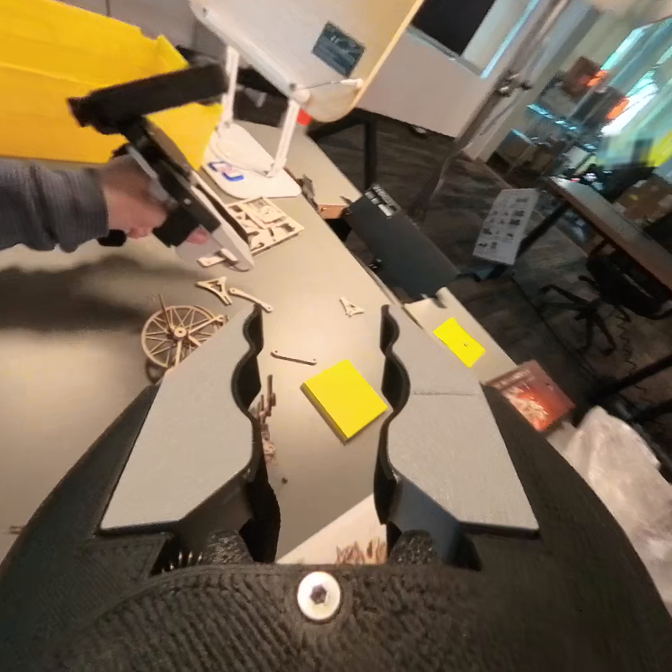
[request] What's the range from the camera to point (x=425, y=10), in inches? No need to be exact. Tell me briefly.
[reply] In this image, the depth of point (x=425, y=10) is roughly 66 inches.
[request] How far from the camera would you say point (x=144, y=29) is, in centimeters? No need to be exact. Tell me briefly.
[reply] The z-distance from the camera to point (x=144, y=29) is 229 centimeters.
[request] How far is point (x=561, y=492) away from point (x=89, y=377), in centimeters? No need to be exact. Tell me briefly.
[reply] The 3D distance between point (x=561, y=492) and point (x=89, y=377) comes to 34 centimeters.
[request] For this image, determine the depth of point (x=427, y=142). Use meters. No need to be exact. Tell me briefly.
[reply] Point (x=427, y=142) has a depth from the camera of 4.42 meters.
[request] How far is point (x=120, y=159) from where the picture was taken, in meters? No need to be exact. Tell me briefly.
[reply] The z-distance from the camera to point (x=120, y=159) is 0.32 meters.
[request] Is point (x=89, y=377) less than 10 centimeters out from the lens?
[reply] No
